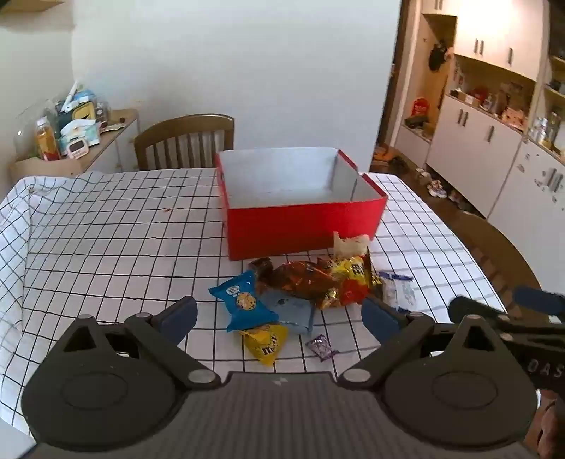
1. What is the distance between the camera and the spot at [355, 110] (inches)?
49.2
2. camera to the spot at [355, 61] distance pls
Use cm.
106.5
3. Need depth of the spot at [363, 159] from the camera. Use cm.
145.4
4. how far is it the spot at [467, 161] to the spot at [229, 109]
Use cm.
203.9
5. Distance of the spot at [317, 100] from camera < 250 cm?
yep
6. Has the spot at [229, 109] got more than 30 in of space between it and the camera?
yep
